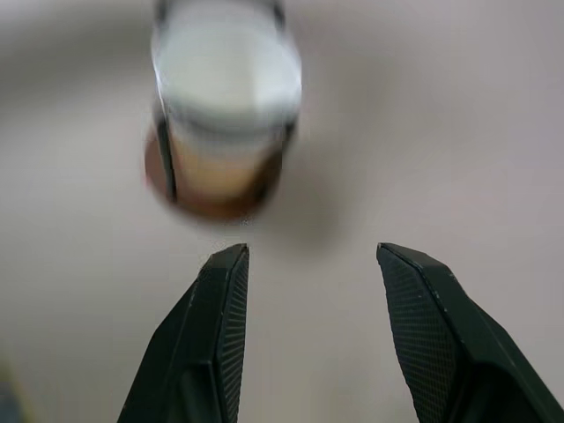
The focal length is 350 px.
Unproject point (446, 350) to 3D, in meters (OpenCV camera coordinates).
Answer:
(0.031, 0.025, 0.063)

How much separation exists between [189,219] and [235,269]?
0.604 ft

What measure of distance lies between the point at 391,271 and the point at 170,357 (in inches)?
2.31

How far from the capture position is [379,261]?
0.103 meters

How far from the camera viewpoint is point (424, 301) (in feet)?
0.235

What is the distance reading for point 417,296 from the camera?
7.4 centimetres

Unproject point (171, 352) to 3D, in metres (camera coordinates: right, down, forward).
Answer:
(-0.019, 0.025, 0.061)

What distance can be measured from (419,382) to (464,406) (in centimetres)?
1.2

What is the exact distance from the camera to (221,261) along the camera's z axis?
0.081 m

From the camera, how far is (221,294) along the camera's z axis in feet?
0.228

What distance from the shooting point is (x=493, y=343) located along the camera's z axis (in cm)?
6.1

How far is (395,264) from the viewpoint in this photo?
3.50 inches

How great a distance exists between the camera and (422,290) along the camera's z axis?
0.236ft

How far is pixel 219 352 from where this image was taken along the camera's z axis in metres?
0.060

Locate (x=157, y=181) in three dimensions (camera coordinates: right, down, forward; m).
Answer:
(-0.089, -0.022, 0.257)
